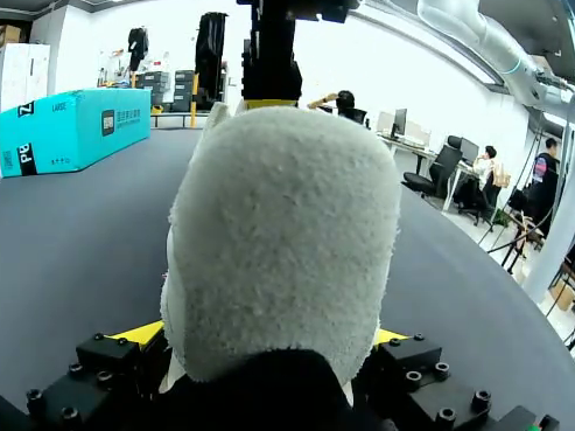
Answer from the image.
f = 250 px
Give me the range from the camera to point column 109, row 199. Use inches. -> approx. 9.9 in
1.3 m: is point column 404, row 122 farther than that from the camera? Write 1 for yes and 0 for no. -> 1
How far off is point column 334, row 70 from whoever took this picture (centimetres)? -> approx. 282.9 cm
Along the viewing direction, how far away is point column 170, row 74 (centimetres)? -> approx. 233.0 cm
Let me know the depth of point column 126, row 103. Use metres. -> approx. 0.471 m
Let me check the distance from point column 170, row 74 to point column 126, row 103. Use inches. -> approx. 99.0 in
